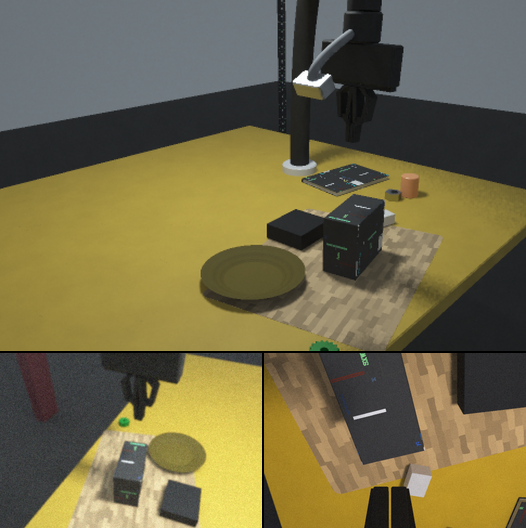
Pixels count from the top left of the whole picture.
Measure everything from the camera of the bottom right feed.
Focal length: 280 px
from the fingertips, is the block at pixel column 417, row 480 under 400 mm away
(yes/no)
Yes

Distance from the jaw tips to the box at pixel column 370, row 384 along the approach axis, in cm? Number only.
11.5

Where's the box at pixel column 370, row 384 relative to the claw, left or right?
left

